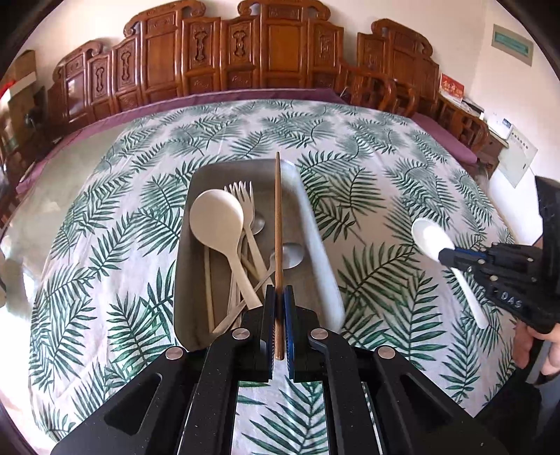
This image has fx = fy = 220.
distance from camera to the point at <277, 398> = 14 cm
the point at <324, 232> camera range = 25 cm
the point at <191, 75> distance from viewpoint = 87 cm
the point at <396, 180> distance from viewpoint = 34 cm
